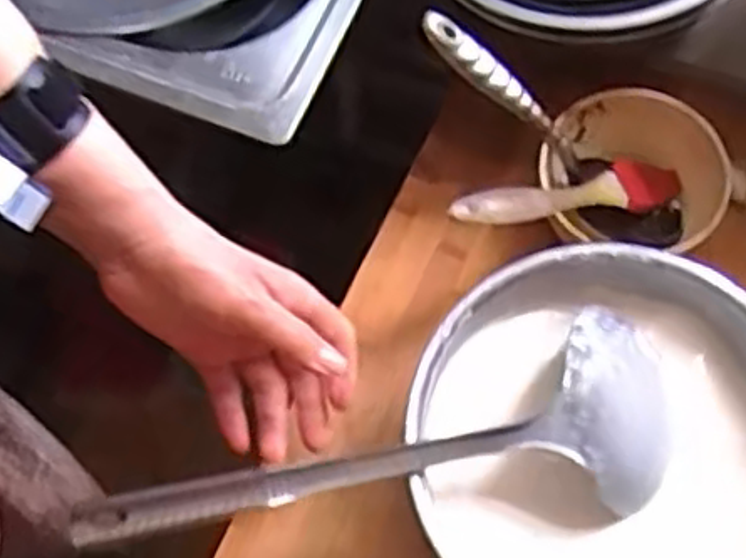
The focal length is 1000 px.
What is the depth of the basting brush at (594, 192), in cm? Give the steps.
Edges: (450, 208), (680, 186)
Physical size across the line of sight ≈ 14.4 cm
Size in the image = √((680 - 450)² + (208 - 186)²) = 231 px
Depth = focal length × physical size / size in the image = 1000 × 14.4 / 231 = 62.3 cm
